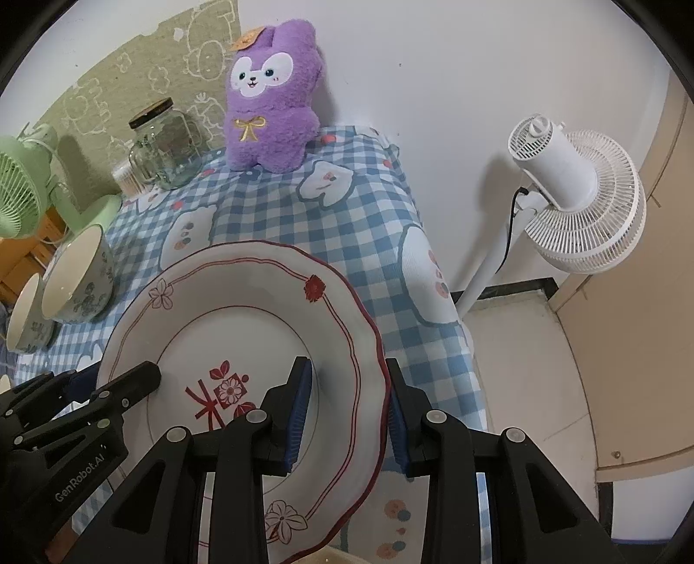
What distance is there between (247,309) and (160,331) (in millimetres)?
64

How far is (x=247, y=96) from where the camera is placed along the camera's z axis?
0.773ft

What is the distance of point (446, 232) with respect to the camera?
2.101 ft

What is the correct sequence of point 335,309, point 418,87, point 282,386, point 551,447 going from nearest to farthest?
point 282,386
point 335,309
point 418,87
point 551,447

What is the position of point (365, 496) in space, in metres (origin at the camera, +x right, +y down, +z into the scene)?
(0.007, 0.072, 0.077)

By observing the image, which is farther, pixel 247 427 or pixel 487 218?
pixel 487 218

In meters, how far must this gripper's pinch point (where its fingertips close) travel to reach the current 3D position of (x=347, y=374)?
0.023

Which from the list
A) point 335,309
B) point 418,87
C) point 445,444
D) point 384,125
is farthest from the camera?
point 384,125

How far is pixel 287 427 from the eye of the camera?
7.5 centimetres

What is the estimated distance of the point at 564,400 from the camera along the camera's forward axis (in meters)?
0.747

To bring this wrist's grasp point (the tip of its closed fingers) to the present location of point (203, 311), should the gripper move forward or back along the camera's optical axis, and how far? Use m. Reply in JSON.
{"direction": "forward", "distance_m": 0.023}

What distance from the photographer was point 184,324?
150 millimetres

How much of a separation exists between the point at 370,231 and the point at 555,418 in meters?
1.071

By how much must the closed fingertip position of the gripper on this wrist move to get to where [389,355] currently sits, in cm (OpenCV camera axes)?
(3.0, 0.4, 5.2)

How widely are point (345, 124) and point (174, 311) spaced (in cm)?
39.1

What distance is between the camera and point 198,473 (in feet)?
0.200

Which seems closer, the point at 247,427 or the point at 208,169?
the point at 247,427

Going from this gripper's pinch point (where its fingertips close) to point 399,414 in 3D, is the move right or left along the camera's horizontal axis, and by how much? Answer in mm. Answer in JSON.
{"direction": "right", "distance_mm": 17}

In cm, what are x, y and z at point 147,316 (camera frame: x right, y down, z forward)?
(-12.9, 1.2, 13.9)

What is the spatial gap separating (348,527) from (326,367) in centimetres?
11.3

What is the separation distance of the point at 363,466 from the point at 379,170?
30.4 cm

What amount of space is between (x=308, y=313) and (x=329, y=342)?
0.020 meters

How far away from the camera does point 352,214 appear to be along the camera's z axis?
0.832 ft

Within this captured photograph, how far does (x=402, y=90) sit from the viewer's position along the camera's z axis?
1.076 ft

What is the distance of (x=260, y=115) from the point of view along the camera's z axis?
249 mm

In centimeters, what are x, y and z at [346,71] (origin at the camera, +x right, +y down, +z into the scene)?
(0.2, -34.2, 29.7)

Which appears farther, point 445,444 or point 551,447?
point 551,447
